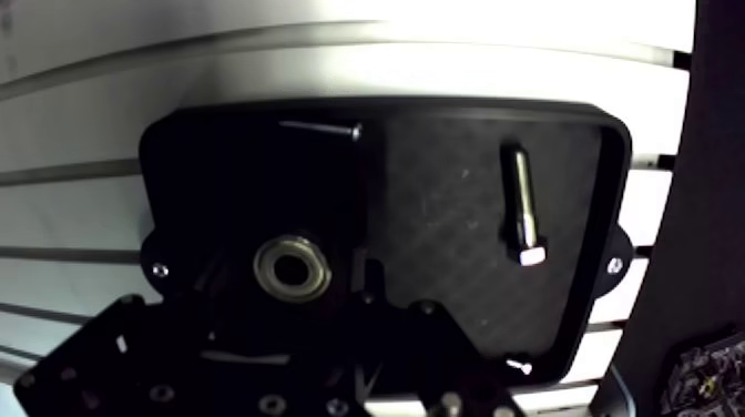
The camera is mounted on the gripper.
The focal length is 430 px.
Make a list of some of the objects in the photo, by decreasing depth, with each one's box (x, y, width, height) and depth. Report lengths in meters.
metal screw: [606, 257, 18, 18]; 0.180 m
black plastic tray: [141, 98, 490, 287]; 0.170 m
metal bolt: [509, 148, 38, 118]; 0.166 m
metal bolt: [279, 121, 84, 21]; 0.157 m
metal screw: [149, 385, 26, 18]; 0.081 m

